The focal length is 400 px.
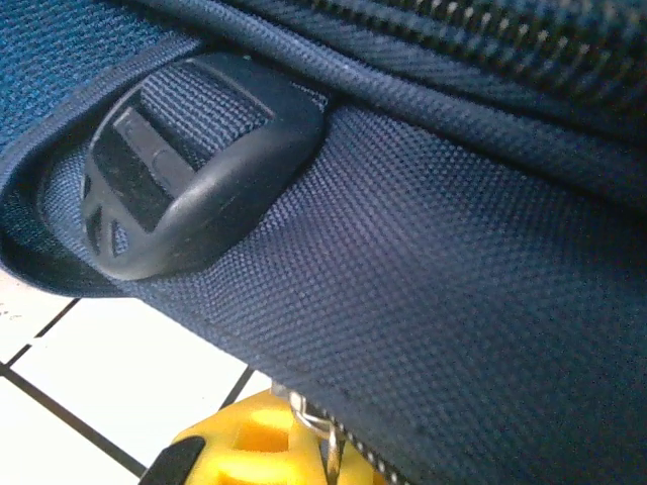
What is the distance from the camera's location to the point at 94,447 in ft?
0.461

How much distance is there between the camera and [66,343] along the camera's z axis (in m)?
0.173

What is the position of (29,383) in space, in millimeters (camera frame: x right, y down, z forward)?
(-120, 56, 162)

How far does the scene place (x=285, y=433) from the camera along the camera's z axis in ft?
0.234

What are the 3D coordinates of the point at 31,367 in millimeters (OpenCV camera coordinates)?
(-123, 51, 167)

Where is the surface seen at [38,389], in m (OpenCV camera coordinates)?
(-0.115, 0.058, 0.160)

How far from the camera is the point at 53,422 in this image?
0.489 feet

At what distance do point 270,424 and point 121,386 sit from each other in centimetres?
11.2

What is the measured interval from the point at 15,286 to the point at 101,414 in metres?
0.101

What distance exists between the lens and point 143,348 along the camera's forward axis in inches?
6.52

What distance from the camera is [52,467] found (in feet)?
0.453

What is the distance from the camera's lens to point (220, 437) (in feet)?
0.206

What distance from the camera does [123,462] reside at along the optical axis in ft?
0.445

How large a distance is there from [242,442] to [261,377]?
0.084 meters

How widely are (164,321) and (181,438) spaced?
4.69 inches

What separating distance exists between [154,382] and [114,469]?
31 mm

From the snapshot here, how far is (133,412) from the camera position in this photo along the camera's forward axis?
0.147 m
